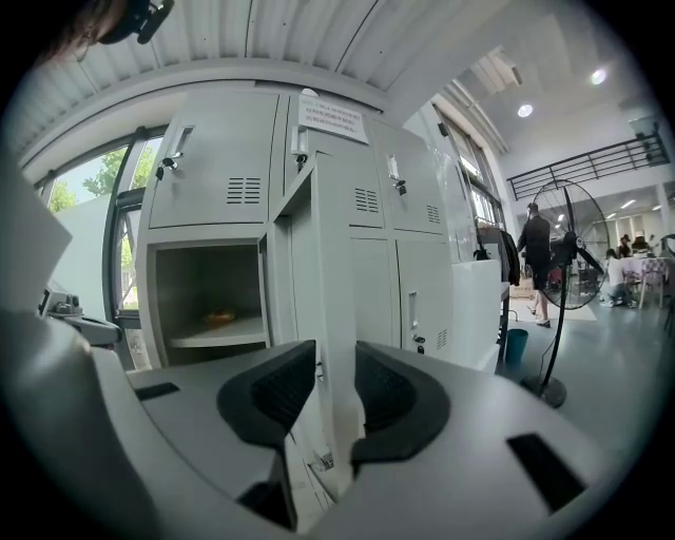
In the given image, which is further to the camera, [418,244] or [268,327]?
[418,244]

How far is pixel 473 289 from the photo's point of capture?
1.545 feet

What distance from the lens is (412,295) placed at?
427 mm

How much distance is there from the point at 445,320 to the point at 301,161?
660 millimetres

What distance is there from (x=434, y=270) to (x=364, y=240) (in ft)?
0.934

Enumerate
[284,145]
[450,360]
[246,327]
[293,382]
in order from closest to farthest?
1. [293,382]
2. [284,145]
3. [246,327]
4. [450,360]

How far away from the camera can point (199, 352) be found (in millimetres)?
408

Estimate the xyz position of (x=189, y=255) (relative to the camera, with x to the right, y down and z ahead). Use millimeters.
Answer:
(-499, -34, 429)

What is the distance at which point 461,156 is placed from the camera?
2.310 m

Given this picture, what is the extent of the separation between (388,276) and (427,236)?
8.61 inches

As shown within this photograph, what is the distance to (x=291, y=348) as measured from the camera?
0.093 m

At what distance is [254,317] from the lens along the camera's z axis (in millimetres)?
471

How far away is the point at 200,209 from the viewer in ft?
0.819

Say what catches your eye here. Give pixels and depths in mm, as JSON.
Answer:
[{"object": "shelf", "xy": [216, 335], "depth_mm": 303}]

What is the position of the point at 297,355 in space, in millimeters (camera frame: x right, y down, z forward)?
(-23, 54, 86)

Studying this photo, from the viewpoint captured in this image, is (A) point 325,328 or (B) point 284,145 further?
(B) point 284,145

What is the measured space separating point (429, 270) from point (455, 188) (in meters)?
0.692

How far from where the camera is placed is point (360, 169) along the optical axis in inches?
15.28
